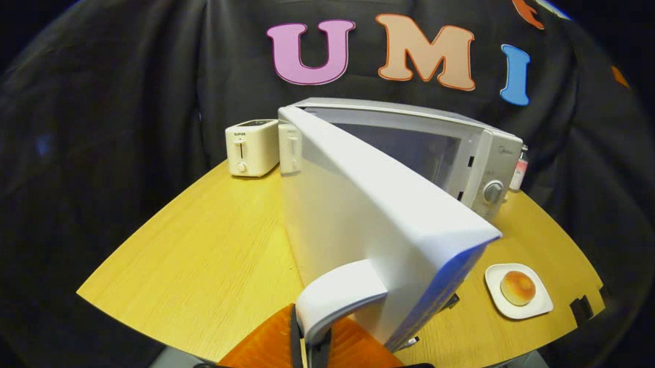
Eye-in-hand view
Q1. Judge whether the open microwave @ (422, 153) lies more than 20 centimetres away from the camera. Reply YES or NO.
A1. YES.

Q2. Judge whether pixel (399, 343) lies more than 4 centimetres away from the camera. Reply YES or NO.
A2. YES.

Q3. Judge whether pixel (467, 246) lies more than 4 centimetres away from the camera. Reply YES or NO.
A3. YES.

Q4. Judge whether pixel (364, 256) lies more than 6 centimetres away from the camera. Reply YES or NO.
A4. YES.

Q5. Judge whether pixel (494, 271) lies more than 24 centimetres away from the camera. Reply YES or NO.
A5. YES.

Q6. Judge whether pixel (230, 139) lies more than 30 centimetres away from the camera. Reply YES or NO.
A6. YES.

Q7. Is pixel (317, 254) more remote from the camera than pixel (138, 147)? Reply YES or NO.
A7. NO.

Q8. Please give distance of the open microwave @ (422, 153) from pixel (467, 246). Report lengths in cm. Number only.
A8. 39.3

